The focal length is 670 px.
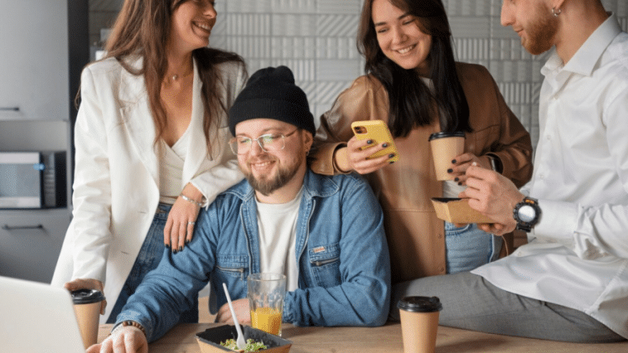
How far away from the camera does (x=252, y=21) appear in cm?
404

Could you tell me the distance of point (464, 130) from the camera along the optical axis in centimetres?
224

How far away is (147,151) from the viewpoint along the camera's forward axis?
2116mm

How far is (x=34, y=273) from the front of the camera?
364 cm

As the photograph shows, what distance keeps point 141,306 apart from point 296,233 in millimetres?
542

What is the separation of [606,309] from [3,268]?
313 centimetres

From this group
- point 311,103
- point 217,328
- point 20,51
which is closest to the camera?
point 217,328

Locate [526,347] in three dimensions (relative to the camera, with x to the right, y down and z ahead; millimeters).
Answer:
(476, 383, 1536)

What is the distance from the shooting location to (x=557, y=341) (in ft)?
5.19

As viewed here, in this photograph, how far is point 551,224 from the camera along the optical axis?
63.3 inches

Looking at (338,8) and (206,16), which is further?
(338,8)

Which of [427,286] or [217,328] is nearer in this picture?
[217,328]

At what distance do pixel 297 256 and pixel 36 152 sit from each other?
2.30 meters

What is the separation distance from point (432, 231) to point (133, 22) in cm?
119

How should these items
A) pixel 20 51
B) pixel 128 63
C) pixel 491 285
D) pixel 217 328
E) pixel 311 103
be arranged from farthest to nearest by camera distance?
pixel 311 103, pixel 20 51, pixel 128 63, pixel 491 285, pixel 217 328

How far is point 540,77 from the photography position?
13.8 feet

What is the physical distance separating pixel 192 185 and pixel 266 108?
0.34 m

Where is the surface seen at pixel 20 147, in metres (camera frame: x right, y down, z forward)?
(-1.78, -0.18, 3.95)

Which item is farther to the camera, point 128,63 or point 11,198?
point 11,198

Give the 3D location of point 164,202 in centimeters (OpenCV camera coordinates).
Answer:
(-49, 9, 218)

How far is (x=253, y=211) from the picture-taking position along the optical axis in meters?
1.96

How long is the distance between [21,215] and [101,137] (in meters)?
1.75

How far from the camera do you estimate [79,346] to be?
102 centimetres
